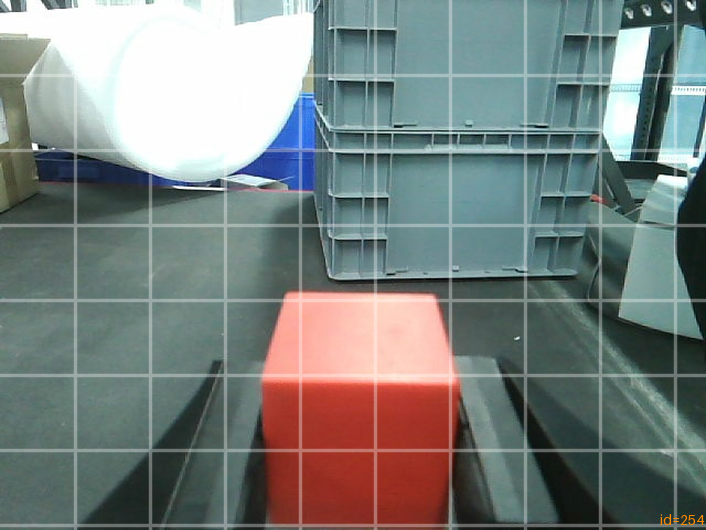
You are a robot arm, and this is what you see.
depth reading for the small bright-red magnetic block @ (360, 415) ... 9.0 cm
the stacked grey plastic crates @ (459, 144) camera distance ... 78.1 cm
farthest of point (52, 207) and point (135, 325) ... Point (52, 207)
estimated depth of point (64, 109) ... 115.7 cm
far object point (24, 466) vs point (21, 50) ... Point (21, 50)
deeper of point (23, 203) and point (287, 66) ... Point (287, 66)
